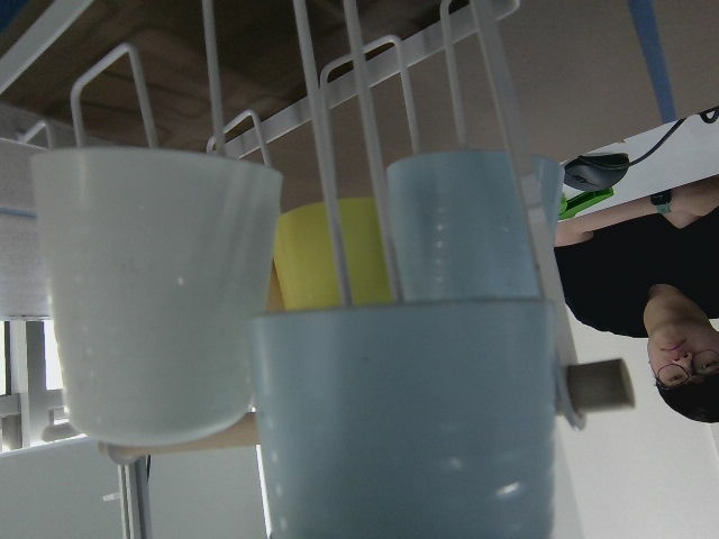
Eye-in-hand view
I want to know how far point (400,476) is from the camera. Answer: approximately 9.6 centimetres
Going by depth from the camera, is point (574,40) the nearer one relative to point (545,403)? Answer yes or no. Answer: no
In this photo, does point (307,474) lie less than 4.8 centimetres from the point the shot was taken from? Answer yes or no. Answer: no
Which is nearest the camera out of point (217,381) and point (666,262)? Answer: point (217,381)
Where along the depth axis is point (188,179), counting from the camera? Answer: approximately 13.8 centimetres
